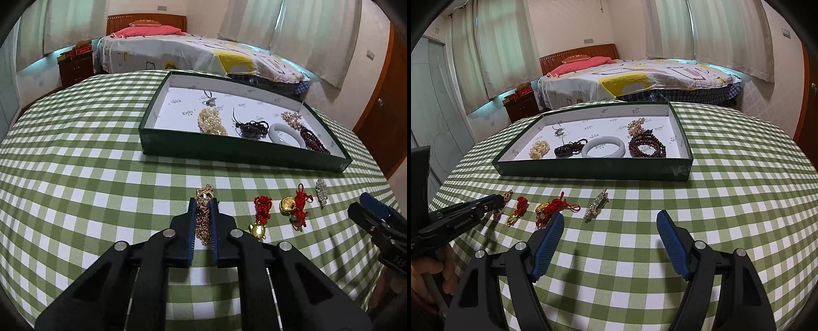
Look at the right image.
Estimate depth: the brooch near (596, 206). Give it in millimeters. 165 mm
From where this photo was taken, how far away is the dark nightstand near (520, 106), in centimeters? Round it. 175 cm
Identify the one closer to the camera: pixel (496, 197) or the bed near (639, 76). pixel (496, 197)
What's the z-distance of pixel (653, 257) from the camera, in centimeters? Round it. 12 cm
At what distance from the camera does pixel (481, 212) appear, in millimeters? 138 mm
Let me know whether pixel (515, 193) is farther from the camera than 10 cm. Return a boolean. true
